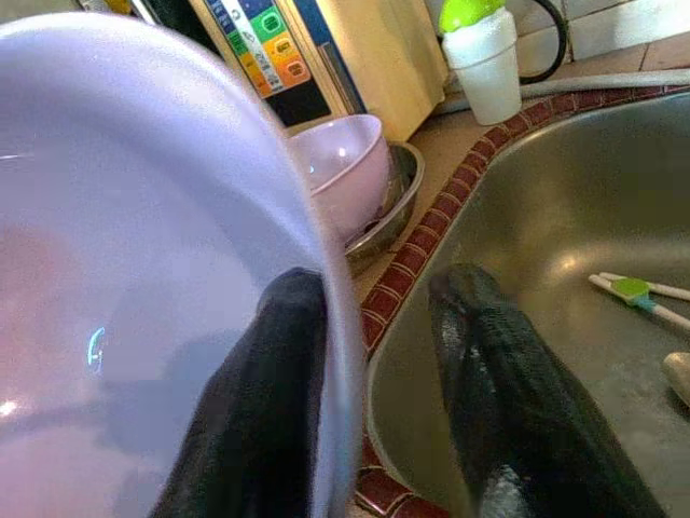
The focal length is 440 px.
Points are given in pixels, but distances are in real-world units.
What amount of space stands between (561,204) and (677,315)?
0.114 metres

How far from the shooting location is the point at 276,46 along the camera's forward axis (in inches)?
13.58

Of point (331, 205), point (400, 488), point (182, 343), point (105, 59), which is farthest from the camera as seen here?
point (331, 205)

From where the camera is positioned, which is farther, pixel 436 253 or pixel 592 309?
pixel 592 309

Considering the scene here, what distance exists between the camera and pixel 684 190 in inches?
12.68

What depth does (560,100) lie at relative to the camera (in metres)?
0.341

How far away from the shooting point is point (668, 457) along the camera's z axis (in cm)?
26.3

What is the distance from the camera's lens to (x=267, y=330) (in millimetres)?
72

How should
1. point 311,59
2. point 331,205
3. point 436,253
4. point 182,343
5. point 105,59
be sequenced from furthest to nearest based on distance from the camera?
point 311,59 > point 436,253 > point 331,205 > point 182,343 > point 105,59

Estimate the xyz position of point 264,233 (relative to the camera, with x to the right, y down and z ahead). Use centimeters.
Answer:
(-2.1, -0.5, 11.2)

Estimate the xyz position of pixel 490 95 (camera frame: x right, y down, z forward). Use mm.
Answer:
(114, -126, 344)

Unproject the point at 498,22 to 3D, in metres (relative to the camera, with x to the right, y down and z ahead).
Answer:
(0.111, -0.168, 0.314)

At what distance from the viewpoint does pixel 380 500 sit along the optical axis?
157 millimetres

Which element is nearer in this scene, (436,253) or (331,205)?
(331,205)

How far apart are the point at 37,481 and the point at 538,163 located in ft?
1.157

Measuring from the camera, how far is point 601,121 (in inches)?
12.77

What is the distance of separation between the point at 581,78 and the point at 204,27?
12.18 inches

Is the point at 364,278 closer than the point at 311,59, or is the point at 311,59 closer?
the point at 364,278

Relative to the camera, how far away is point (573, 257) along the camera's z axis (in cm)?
37.5

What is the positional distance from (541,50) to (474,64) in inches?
3.98

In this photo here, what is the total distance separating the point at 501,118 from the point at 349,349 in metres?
0.325

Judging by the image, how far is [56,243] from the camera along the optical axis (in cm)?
13.4

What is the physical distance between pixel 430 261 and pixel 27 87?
0.730 ft
